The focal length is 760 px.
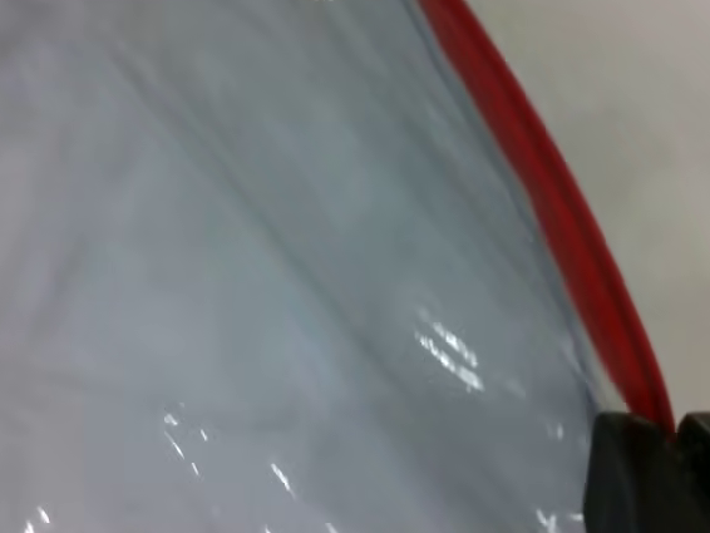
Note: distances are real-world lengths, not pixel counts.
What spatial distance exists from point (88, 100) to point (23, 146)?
25 millimetres

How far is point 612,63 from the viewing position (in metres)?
0.28

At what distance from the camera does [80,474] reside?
9.06 inches

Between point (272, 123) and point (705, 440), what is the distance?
17.8cm

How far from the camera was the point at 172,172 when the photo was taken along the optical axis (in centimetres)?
25.1

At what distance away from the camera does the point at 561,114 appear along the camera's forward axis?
0.27 meters

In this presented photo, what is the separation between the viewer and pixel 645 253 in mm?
259

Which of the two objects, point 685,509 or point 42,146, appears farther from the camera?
point 42,146

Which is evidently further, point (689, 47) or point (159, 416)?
point (689, 47)

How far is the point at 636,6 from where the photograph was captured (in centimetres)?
28.2

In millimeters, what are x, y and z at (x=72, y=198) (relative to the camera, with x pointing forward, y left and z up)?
(248, 91, 22)

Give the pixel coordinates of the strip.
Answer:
[541, 198]

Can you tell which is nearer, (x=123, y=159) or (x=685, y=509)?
(x=685, y=509)

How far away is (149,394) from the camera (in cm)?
23.6

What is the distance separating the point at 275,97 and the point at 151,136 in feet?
0.14

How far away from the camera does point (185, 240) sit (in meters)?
0.25

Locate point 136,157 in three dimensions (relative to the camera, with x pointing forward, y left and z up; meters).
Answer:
(0.251, 0.072, 0.036)
